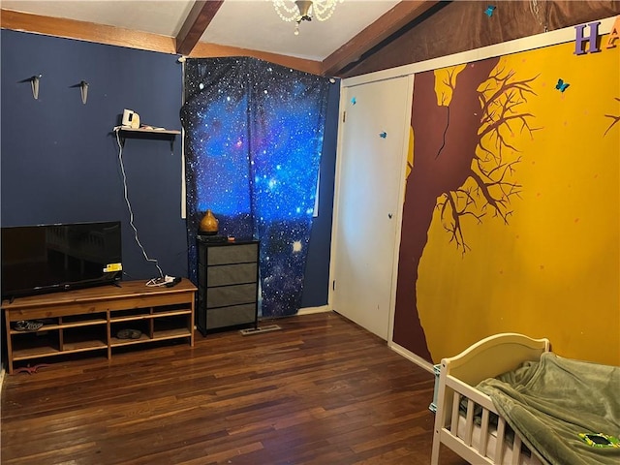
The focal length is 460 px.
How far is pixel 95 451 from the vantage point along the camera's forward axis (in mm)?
2242

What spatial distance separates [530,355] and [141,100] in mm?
3117

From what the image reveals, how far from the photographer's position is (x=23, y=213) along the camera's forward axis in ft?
10.5

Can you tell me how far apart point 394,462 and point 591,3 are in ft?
8.13

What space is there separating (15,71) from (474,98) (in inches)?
118

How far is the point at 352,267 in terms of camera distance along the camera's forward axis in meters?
4.22

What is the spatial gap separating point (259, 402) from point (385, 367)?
103 centimetres

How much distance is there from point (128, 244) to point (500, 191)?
2705 mm

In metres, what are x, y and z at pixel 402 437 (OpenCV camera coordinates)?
(0.50, 1.11, 2.50)

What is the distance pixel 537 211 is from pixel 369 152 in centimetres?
166

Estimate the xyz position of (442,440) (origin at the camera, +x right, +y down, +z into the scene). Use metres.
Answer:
(0.63, 0.98, 2.18)

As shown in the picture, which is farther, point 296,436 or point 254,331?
point 254,331

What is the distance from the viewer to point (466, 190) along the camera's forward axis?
299 cm

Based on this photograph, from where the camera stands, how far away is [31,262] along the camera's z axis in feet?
9.82

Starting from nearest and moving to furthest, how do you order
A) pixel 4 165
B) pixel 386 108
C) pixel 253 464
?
pixel 253 464 < pixel 4 165 < pixel 386 108

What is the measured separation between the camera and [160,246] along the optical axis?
12.2 feet

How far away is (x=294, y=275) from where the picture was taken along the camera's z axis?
426cm

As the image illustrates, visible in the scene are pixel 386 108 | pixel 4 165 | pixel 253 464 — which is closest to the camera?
pixel 253 464

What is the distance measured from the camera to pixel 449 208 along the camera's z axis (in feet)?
10.3

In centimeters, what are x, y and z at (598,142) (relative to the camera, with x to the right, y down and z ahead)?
(140, -44, 224)

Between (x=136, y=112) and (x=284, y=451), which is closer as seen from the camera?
(x=284, y=451)

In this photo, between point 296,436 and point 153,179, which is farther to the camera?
point 153,179

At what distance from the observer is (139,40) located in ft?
11.2
